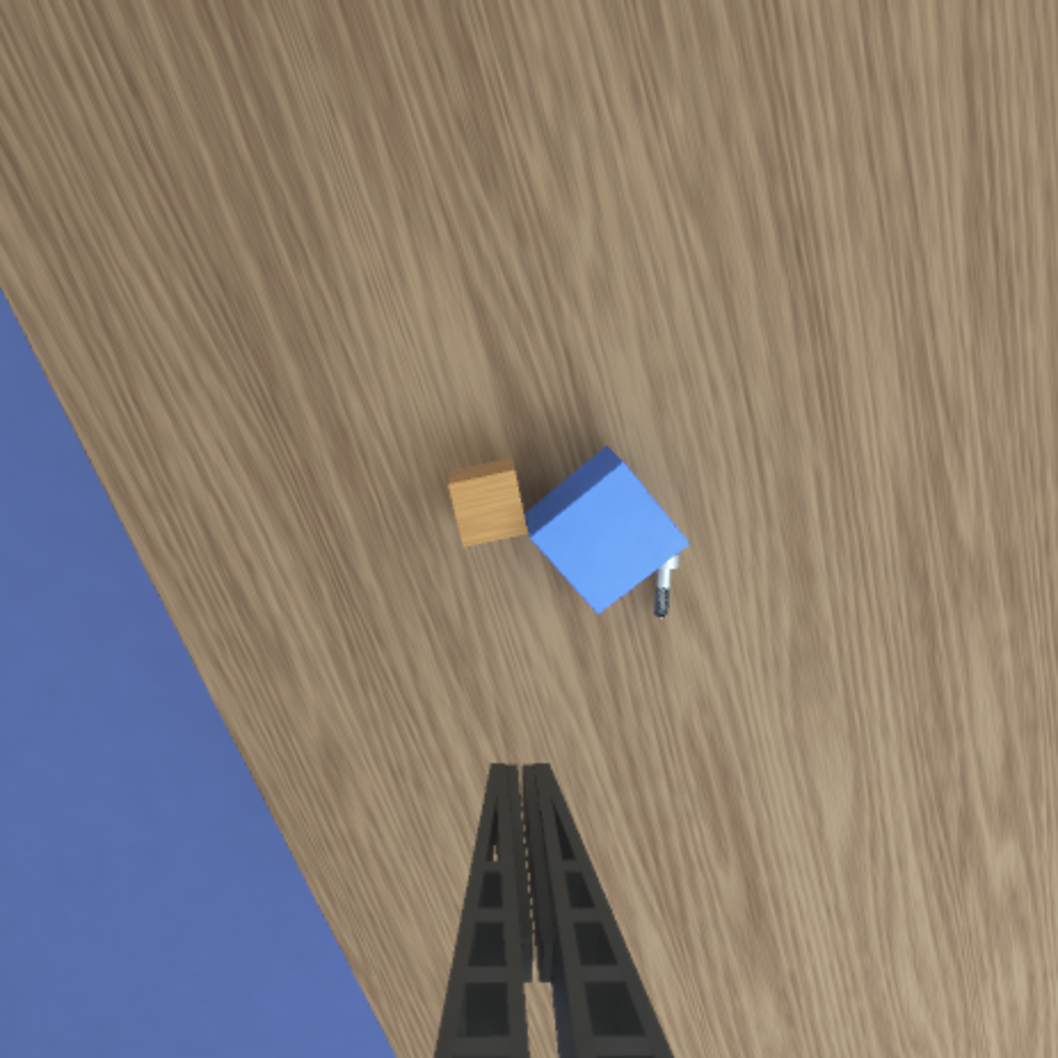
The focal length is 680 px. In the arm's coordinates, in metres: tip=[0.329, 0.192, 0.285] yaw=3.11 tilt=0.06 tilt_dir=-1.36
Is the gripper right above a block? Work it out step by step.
Block: at (487, 501)
Spot straight below the gripper: (499, 528)
Offset right in the picture ≈ -0.005 m
Offset up in the picture ≈ 0.013 m
Picture right, in the arm's axes = (cos(yaw), sin(yaw)) = (cos(3.11), sin(3.11)) = (-1.000, 0.032)
Picture up, in the arm's axes = (-sin(yaw), cos(yaw)) = (-0.032, -1.000)
Move = offset right * picture right + offset up * picture up = -0.005 * (-1.000, 0.032) + 0.013 * (-0.032, -1.000) = (0.005, -0.013) m
Target = tip + move = (0.329, 0.192) + (0.005, -0.013) = (0.334, 0.179) m
Length of the move = sqrt(0.005^2 + (-0.013)^2) = 0.014 m
Lined up (within 0.02 m)? 0.014 < 0.02, so yes
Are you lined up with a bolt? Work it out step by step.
Bolt: at (663, 586)
Spot straight below the gripper: (499, 528)
Offset right in the picture ≈ 0.088 m
Offset up in the picture ≈ -0.037 m
Picture right, in the arm's axes = (cos(yaw), sin(yaw)) = (cos(3.11), sin(3.11)) = (-1.000, 0.032)
Picture up, in the arm's axes = (-sin(yaw), cos(yaw)) = (-0.032, -1.000)
Move = offset right * picture right + offset up * picture up = 0.088 * (-1.000, 0.032) + (-0.037) * (-0.032, -1.000) = (-0.087, 0.040) m
Target = tip + move = (0.329, 0.192) + (-0.087, 0.040) = (0.242, 0.232) m
Length of the move = sqrt((-0.087)^2 + 0.040^2) = 0.096 m
Lined up (within 0.02 m)? 0.096 >= 0.02, so no
